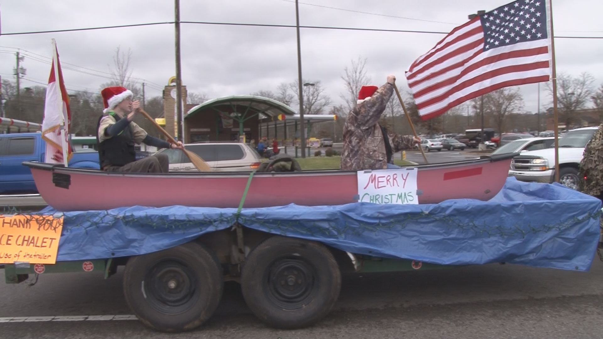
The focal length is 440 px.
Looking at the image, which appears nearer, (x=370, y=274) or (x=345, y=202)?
(x=345, y=202)

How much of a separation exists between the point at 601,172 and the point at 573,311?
2.12 metres

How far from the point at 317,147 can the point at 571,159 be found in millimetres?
31160

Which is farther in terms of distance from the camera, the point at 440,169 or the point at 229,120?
the point at 229,120

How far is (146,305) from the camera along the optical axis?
149 inches

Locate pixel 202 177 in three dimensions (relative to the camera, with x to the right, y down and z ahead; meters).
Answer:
(-0.91, 0.08, 4.08)

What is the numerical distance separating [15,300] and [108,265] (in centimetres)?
173

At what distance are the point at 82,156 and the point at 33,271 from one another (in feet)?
29.9

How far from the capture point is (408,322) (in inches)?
156

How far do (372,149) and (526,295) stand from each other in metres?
2.19

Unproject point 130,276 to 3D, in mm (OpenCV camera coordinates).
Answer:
(-1451, 906, 3736)

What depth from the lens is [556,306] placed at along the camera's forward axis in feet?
13.8

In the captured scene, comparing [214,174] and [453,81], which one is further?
[453,81]

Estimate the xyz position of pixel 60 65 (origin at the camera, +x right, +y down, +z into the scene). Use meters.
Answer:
(-2.53, -1.09, 4.63)

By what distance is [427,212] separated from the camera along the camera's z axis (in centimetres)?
384

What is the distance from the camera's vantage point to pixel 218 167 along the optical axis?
10625 millimetres

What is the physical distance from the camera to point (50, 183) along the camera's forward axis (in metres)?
4.09

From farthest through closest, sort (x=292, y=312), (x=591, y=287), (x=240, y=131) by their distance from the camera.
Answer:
1. (x=240, y=131)
2. (x=591, y=287)
3. (x=292, y=312)

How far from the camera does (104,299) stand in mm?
4727

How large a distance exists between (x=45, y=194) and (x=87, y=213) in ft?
2.32

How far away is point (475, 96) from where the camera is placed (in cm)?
498

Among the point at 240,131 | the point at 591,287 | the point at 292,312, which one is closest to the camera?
the point at 292,312

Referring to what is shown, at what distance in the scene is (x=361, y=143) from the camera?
4.76 metres
